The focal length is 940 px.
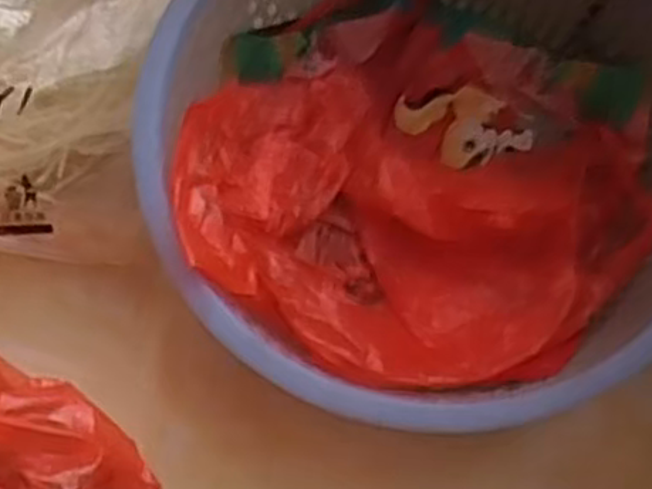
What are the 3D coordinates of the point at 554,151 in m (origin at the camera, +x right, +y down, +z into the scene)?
(0.127, -0.052, 0.516)

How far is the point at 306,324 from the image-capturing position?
42.9 centimetres

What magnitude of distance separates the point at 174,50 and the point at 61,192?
10.1 cm

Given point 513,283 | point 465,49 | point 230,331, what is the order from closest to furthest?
point 230,331, point 513,283, point 465,49

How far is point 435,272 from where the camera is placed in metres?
0.49

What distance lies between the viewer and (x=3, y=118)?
0.47 meters

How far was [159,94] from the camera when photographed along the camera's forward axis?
1.466ft

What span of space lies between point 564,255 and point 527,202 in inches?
1.36

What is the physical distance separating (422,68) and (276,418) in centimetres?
21.0

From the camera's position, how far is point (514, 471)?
18.92 inches

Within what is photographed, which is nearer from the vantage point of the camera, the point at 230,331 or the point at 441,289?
the point at 230,331

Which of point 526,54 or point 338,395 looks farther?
point 526,54

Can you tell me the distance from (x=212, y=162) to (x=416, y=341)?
132 millimetres

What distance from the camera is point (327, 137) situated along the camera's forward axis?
0.50 metres

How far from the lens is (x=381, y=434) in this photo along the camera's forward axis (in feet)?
1.58

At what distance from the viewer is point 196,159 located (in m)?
0.45

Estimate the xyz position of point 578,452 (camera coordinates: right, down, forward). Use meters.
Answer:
(0.131, 0.108, 0.481)

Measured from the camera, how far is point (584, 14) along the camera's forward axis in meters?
0.52

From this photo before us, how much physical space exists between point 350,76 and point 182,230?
0.15m

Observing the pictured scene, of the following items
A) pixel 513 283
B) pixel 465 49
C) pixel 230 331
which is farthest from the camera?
pixel 465 49

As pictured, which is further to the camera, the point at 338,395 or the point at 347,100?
the point at 347,100

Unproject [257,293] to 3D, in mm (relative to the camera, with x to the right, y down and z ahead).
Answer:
(-31, 22, 432)

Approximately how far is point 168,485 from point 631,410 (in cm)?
24.4
